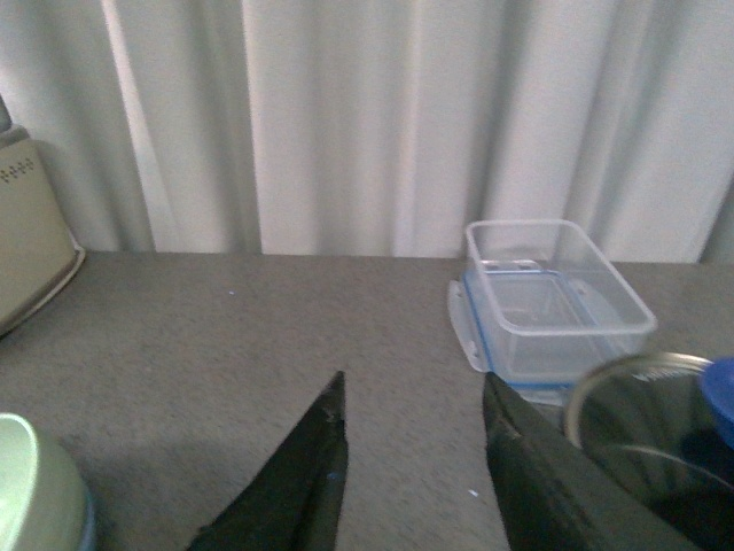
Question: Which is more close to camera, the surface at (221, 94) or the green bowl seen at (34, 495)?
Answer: the green bowl seen at (34, 495)

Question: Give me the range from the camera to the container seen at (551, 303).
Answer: 52.9 cm

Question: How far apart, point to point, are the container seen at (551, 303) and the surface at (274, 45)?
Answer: 42.1 cm

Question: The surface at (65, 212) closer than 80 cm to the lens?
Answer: yes

